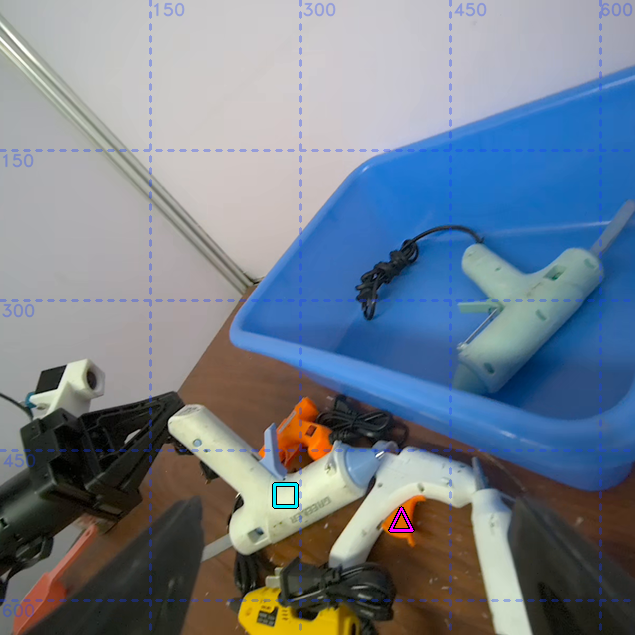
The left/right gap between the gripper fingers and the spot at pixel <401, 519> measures 42 millimeters right.
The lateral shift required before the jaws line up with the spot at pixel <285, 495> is 55 millimeters left.
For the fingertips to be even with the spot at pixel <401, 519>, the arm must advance 124 millimeters.
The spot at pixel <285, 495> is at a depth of 313 millimeters.
